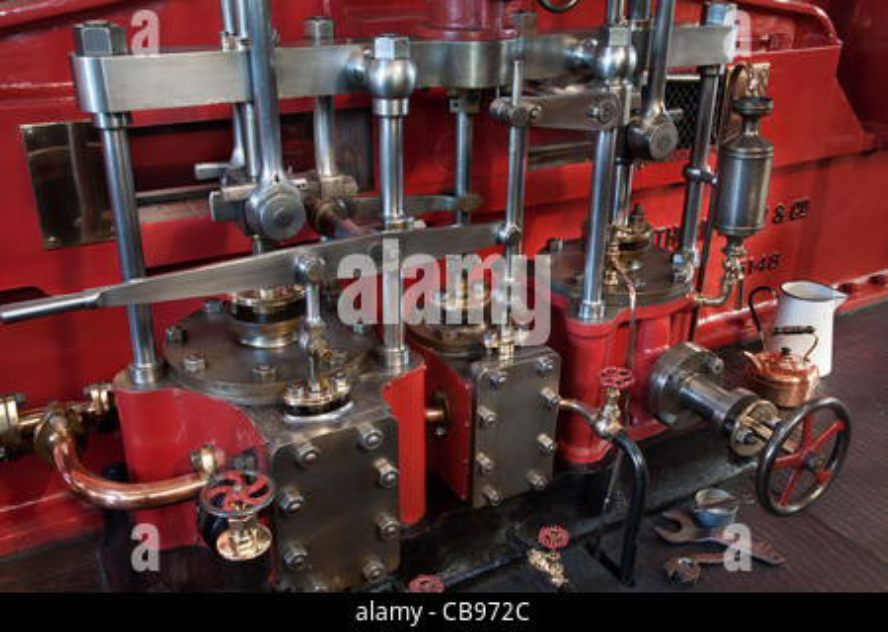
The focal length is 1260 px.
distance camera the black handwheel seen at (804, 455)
~257 centimetres
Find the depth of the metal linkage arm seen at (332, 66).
~228 centimetres
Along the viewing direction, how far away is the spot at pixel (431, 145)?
~281 centimetres
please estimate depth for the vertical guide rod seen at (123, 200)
~220 centimetres
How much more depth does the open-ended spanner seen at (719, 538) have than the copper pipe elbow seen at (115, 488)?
~38 centimetres
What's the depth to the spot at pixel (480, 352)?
~252 centimetres
